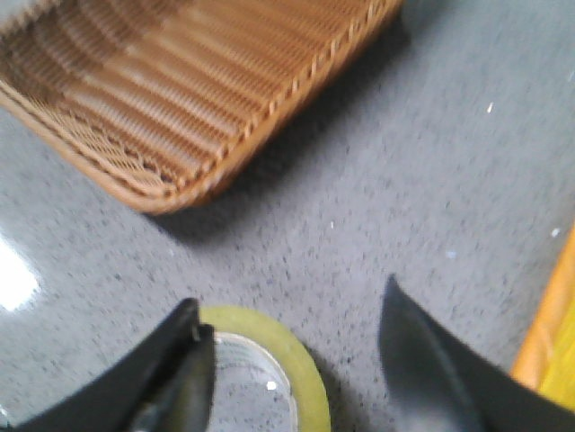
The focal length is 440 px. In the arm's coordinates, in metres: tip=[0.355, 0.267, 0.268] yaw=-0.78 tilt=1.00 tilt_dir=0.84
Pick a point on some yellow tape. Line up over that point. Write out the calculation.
Yellow tape: pixel (246, 323)
Where the gripper would land: (315, 414)
Error right in the image ≈ -0.032 m
Error up in the image ≈ 0.042 m
Image right, in the arm's axes = (cos(yaw), sin(yaw)) = (cos(-0.78), sin(-0.78)) = (0.711, -0.703)
Image up, in the arm's axes = (-sin(yaw), cos(yaw)) = (0.703, 0.711)
Move = error right · image right + error up · image up = -0.032 · (0.711, -0.703) + 0.042 · (0.703, 0.711) = (0.007, 0.052) m
Target = tip + move = (0.355, 0.267) + (0.007, 0.052) = (0.362, 0.319) m
Distance to move = √(0.007² + 0.052²) = 0.052 m
Lined up before moving (within 0.02 m)? 0.052 ≥ 0.02, so no
